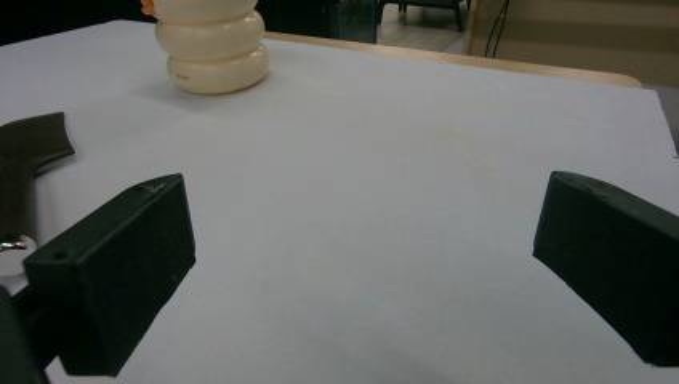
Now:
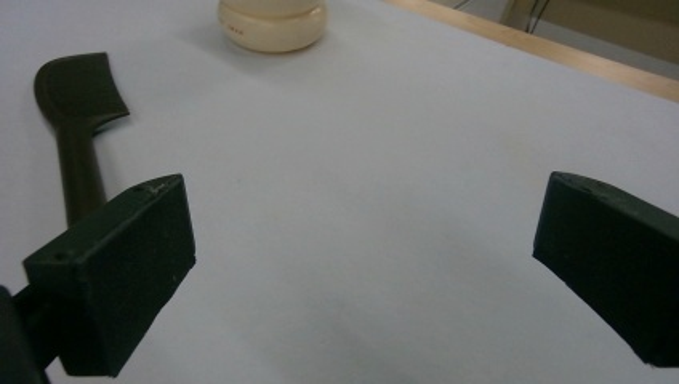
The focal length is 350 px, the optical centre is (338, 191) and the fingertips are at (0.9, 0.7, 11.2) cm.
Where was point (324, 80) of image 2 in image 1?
[266, 108]
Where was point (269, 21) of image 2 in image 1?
[213, 65]
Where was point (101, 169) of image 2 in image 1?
[39, 202]
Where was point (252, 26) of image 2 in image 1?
[197, 71]
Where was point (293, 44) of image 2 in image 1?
[237, 83]
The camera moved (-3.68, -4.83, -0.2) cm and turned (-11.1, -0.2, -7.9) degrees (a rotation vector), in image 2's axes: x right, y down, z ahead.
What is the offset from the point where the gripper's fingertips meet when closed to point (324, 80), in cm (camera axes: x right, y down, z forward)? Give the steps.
Same point in image 1: (266, 108)
Lens distortion: small
Corrected for the turn = (266, 108) rotated by (11.1, 0.2, 7.9) degrees = (280, 22)
Disparity in y = 22 − 80 = -58 px
Pixels from centre = 22 − 191 = -169 px
Depth = (focal length × move down − pixels from centre × move ahead) / disparity = (350 × (-4.83) − (-169) × (-0.2)) / (-58) = (-1690.5 − 33.8) / (-58) = -1724.3 / (-58) = 29.7 cm
Right of the camera = (x − centre x) × depth / focal length = (324 − 338) × 29.7 / 350 = -1.2 cm
Down from the camera = (y − centre y) × depth / focal length = (80 − 191) × 29.7 / 350 = -9.4 cm
From the fingertips = (right, down, depth) − fingertips = (-1.2, -9.4, 29.7) − (0.9, 0.7, 11.2) = (-2.1, -10.1, 18.5) cm
Is that point where the fingertips would close? no
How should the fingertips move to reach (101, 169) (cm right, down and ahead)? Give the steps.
Same point in image 1: (39, 202)
Lens distortion: small
Corrected for the turn = (39, 202) rotated by (11.1, 0.2, 7.9) degrees = (40, 92)
Disparity in y = 92 − 169 = -77 px
Pixels from centre = 92 − 191 = -99 px
Depth = (focal length × move down − pixels from centre × move ahead) / disparity = (350 × (-4.83) − (-99) × (-0.2)) / (-77) = (-1690.5 − 19.8) / (-77) = -1710.3 / (-77) = 22.2 cm
Right of the camera ≈ -15.2 cm
Down from the camera ≈ -1.4 cm
From the fingertips = (right, down, depth) − fingertips = (-15.2, -1.4, 22.2) − (0.9, 0.7, 11.2) = (-16.1, -2.1, 11.0) cm
Is that point where the fingertips would close? no
